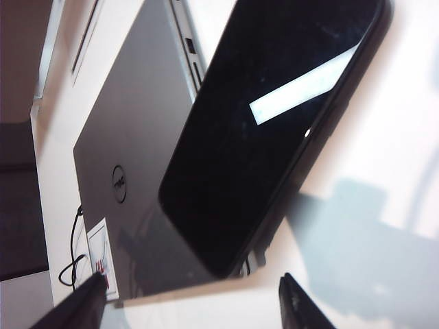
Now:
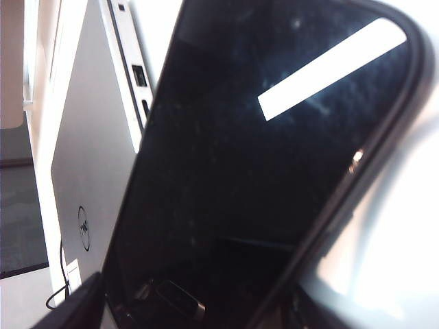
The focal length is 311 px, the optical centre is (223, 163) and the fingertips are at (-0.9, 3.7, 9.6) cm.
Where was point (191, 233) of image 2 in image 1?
[243, 131]
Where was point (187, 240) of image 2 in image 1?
[240, 136]
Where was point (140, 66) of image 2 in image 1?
[190, 40]
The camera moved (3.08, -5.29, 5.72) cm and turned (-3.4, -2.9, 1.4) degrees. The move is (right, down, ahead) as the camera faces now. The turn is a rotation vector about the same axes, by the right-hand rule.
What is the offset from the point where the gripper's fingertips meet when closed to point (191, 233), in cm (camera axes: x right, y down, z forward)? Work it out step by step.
Match in image 1: (243, 131)
Lens distortion: small
Corrected for the turn = (243, 131) rotated by (3.4, 2.9, -1.4) degrees = (258, 111)
Shift in y = 111 - 233 = -122 px
Pixels from centre = 111 - 163 = -52 px
Depth = (focal length * move down - pixels from centre * move ahead) / shift = (311 * (-5.29) - (-52) * 5.72) / (-122) = (-1645.19 - (-297.44)) / (-122) = -1347.75 / (-122) = 11.0 cm
Right of the camera = (x - centre x) * depth / focal length = (191 - 223) * 11.0 / 311 = -1.1 cm
Down from the camera = (y - centre y) * depth / focal length = (233 - 163) * 11.0 / 311 = 2.5 cm
From the fingertips = (right, down, depth) - fingertips = (-1.1, 2.5, 11.0) - (-0.9, 3.7, 9.6) = (-0.2, -1.2, 1.4) cm
Between the fingers? no
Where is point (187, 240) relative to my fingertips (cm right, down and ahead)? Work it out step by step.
Match in image 1: (240, 136)
Lens distortion: small
Corrected for the turn = (240, 136) rotated by (3.4, 2.9, -1.4) degrees = (255, 117)
Shift in y = 117 - 240 = -123 px
Pixels from centre = 117 - 163 = -46 px
Depth = (focal length * move down - pixels from centre * move ahead) / shift = (311 * (-5.29) - (-46) * 5.72) / (-123) = (-1645.19 - (-263.12)) / (-123) = -1382.07 / (-123) = 11.2 cm
Right of the camera = (x - centre x) * depth / focal length = (187 - 223) * 11.2 / 311 = -1.3 cm
Down from the camera = (y - centre y) * depth / focal length = (240 - 163) * 11.2 / 311 = 2.8 cm
From the fingertips = (right, down, depth) - fingertips = (-1.3, 2.8, 11.2) - (-0.9, 3.7, 9.6) = (-0.4, -0.9, 1.6) cm
Between the fingers? no
